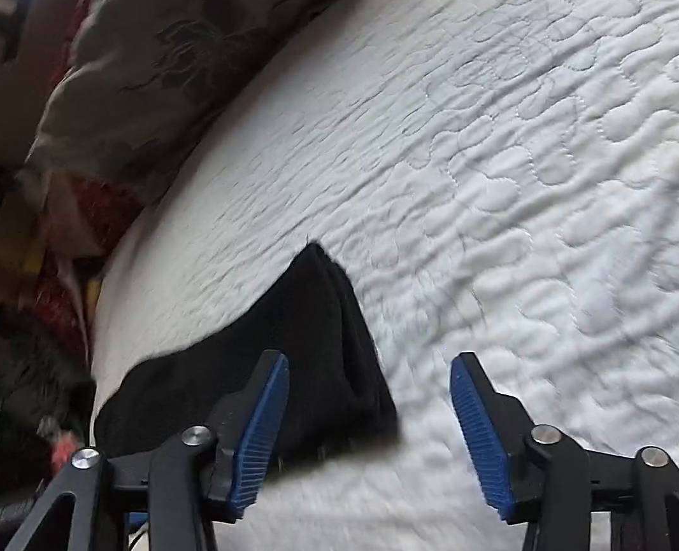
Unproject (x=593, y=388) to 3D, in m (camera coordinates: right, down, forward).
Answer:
(0.090, 0.042, 0.115)

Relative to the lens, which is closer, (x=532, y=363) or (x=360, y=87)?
(x=532, y=363)

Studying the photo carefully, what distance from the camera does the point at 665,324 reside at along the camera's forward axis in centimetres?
9.8

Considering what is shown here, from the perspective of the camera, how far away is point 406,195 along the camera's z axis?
0.657 feet

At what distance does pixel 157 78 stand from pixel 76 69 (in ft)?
0.429

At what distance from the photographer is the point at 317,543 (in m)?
0.199

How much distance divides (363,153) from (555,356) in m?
0.164

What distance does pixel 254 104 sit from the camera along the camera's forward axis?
38.9 centimetres

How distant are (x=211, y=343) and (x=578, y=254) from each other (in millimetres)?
266

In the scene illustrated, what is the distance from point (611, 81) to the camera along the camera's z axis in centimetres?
12.2

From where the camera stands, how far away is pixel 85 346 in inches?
34.82

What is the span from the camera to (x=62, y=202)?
76.9 cm

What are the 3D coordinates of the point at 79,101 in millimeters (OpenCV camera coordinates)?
(-363, -232, 411)

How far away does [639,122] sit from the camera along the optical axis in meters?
0.113

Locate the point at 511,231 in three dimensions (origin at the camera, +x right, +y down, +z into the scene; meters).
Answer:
(0.071, -0.018, 0.152)

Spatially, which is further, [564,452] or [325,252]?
[325,252]

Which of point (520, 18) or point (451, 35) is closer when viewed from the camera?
point (520, 18)

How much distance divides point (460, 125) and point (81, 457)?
0.203 meters

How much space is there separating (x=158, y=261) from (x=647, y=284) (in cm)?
53.2

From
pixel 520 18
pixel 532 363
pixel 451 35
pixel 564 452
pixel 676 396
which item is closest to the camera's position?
pixel 564 452

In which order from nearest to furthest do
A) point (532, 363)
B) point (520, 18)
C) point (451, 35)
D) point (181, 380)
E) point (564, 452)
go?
point (564, 452), point (532, 363), point (520, 18), point (451, 35), point (181, 380)

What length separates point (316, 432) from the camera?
18.9cm

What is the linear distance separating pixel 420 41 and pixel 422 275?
0.157 metres
